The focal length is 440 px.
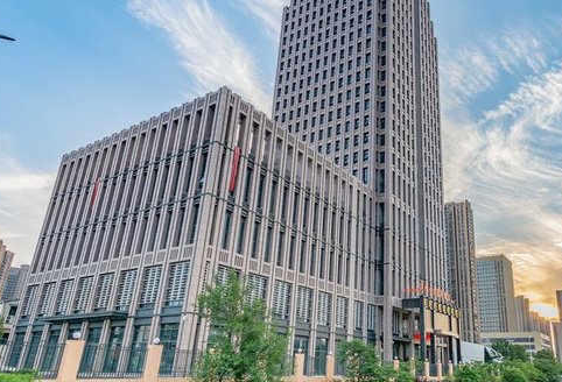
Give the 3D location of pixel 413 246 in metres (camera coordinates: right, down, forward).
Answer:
(16.38, 6.83, 52.05)

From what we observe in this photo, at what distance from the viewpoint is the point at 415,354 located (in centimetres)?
4641

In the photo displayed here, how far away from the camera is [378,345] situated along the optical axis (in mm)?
43177

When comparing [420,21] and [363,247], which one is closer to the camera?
[363,247]

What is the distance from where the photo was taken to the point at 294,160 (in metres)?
39.6

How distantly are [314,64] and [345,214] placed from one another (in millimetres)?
27181

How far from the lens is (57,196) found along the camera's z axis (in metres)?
43.9

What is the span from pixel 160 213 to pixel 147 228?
150 cm

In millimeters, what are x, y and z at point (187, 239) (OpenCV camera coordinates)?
(-6285, 3354, 31294)

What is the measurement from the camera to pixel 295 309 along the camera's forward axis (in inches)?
1409

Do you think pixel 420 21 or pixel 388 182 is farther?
pixel 420 21

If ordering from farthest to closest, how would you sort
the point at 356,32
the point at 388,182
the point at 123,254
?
the point at 356,32, the point at 388,182, the point at 123,254

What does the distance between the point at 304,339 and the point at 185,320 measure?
38.7 feet

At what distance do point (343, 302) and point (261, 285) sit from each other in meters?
11.1

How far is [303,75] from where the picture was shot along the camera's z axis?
62.8 meters

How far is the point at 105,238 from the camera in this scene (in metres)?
36.9

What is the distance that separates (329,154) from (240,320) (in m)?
40.9

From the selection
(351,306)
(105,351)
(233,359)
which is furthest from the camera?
(351,306)

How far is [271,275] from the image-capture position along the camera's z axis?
34.5 m

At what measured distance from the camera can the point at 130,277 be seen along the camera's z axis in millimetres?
33635

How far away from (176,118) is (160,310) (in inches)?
614

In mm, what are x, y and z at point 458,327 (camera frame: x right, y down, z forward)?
(22731, 17544, 52740)

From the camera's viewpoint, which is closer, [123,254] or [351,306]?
[123,254]
